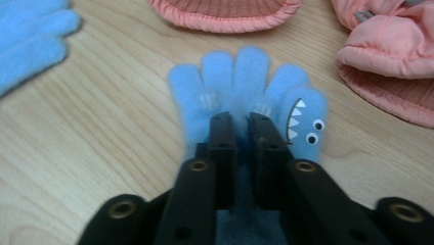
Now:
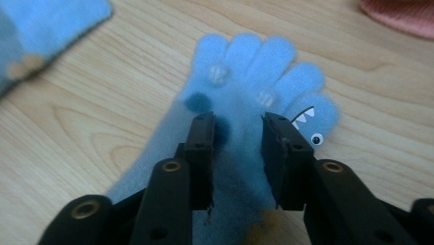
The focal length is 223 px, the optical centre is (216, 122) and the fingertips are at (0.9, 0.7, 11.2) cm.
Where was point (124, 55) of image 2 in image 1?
[67, 108]
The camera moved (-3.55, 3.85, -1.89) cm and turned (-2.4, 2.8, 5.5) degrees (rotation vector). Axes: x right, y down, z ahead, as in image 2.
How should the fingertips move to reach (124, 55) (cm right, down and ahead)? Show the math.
Same point in image 1: (67, 108)
Lens distortion: small
With the camera's turn undone = (67, 108) rotated by (2.4, -2.8, -5.5) degrees = (49, 113)
Disparity in x = 49 − 124 = -75 px
Pixels from centre = 49 − 216 = -167 px
Depth = (focal length × move right − pixels from centre × move ahead) / disparity = (223 × (-3.55) − (-167) × (-1.89)) / (-75) = (-791.65 − 315.63) / (-75) = -1107.28 / (-75) = 14.8 cm
Right of the camera = (x − centre x) × depth / focal length = (124 − 216) × 14.8 / 223 = -6.1 cm
Down from the camera = (y − centre y) × depth / focal length = (55 − 122) × 14.8 / 223 = -4.4 cm
Offset = (right, down, depth) − fingertips = (-6.1, -4.4, 14.8) − (0.9, 0.7, 11.2) = (-7.0, -5.1, 3.6) cm
Between the fingers? no
